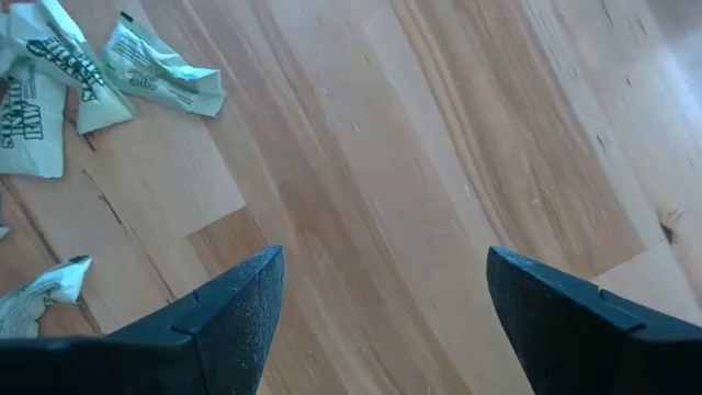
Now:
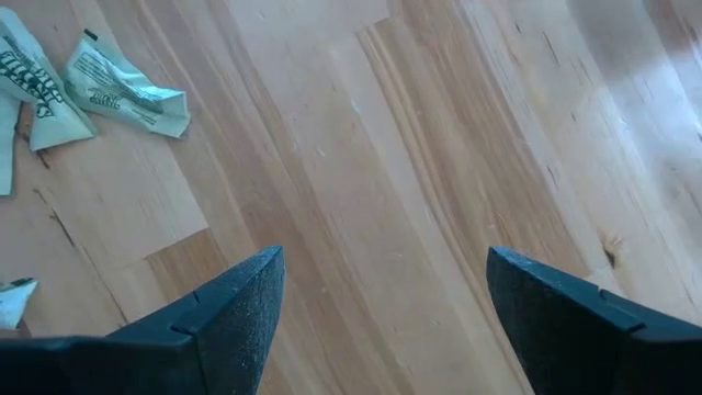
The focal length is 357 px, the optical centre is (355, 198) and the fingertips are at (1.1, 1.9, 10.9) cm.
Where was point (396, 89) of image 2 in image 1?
[433, 58]
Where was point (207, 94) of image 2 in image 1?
[240, 72]
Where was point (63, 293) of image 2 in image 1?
[115, 270]
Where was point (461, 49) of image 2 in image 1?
[501, 12]
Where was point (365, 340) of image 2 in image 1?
[404, 316]
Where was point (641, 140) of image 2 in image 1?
out of view
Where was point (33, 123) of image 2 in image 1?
[79, 107]
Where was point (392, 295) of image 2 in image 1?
[430, 272]
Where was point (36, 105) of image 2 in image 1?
[81, 90]
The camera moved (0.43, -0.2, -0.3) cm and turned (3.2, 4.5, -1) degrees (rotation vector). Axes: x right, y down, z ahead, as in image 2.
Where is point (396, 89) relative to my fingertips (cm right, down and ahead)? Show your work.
Same point in image 1: (433, 58)
Lens distortion: small
With the camera's turn undone = (433, 58) rotated by (-3.2, -4.5, 1) degrees = (405, 83)
Parallax in x = 405 - 396 = 9 px, too small to triangulate
Depth ~ 18.2 cm
Right of the camera = (x - centre x) * depth / focal length = (396 - 355) * 18.2 / 357 = 2.1 cm
Down from the camera = (y - centre y) * depth / focal length = (89 - 198) * 18.2 / 357 = -5.6 cm
From the fingertips = (right, down, depth) - fingertips = (2.1, -5.6, 18.2) - (1.1, 1.9, 10.9) = (1.0, -7.5, 7.3) cm
Between the fingers? no
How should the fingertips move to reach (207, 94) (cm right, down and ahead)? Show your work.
Same point in image 1: (240, 72)
Lens distortion: small
With the camera's turn undone = (240, 72) rotated by (-3.2, -4.5, 1) degrees = (213, 89)
Parallax in x = 213 - 207 = 6 px, too small to triangulate
Depth ~ 16.9 cm
Right of the camera = (x - centre x) * depth / focal length = (207 - 355) * 16.9 / 357 = -7.0 cm
Down from the camera = (y - centre y) * depth / focal length = (94 - 198) * 16.9 / 357 = -4.9 cm
From the fingertips = (right, down, depth) - fingertips = (-7.0, -4.9, 16.9) - (1.1, 1.9, 10.9) = (-8.1, -6.8, 6.0) cm
Between the fingers? no
